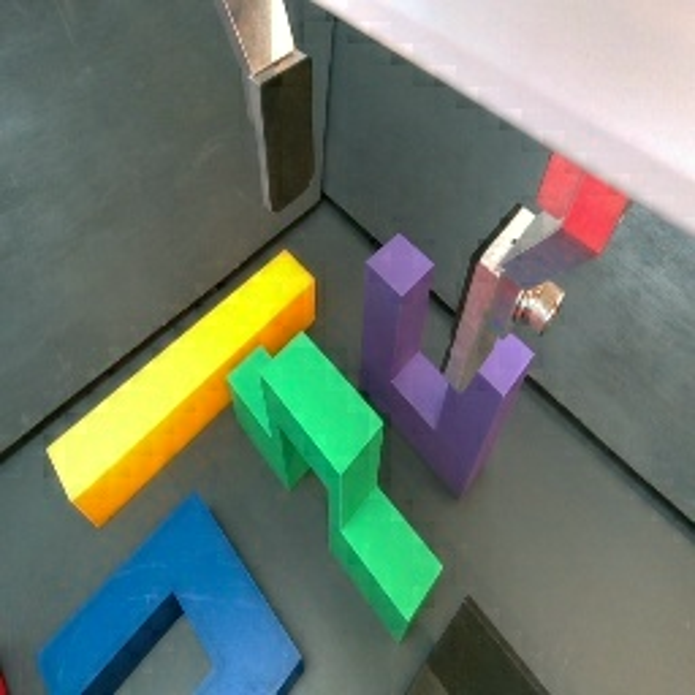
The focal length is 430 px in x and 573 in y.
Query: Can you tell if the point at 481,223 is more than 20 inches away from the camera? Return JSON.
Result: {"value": false}
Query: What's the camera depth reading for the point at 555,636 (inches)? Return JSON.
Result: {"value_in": 10.1}
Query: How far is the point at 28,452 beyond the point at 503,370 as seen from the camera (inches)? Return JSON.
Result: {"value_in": 3.3}
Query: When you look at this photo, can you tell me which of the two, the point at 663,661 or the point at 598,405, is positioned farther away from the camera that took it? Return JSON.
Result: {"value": "point at 598,405"}
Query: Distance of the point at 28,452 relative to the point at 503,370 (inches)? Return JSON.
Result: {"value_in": 12.9}
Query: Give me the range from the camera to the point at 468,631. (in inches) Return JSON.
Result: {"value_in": 9.0}
